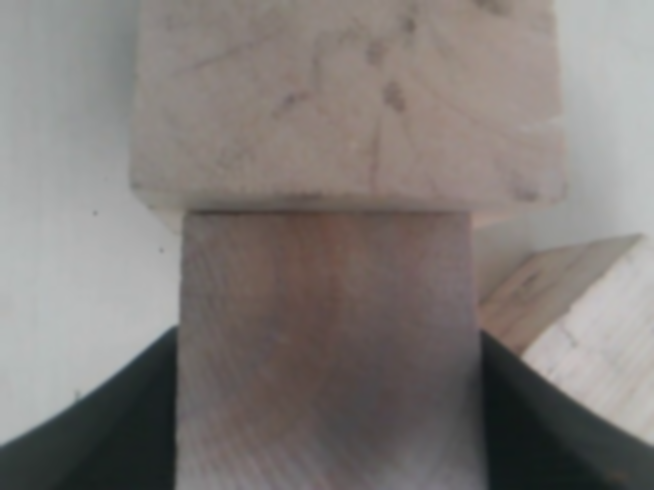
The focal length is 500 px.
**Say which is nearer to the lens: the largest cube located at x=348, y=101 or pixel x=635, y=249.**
Looks like the largest cube located at x=348, y=101.

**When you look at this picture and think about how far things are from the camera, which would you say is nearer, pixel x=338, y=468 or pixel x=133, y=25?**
It looks like pixel x=338, y=468 is nearer.

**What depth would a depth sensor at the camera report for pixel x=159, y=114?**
It's about 91 millimetres away.

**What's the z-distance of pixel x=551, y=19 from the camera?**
It's roughly 97 millimetres from the lens.

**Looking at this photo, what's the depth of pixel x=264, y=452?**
Looks like 94 millimetres.

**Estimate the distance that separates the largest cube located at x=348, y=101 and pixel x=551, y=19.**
I get 42 millimetres.

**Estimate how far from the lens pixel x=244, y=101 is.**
That's 92 millimetres.

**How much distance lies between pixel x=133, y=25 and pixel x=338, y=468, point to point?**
roughly 144 millimetres

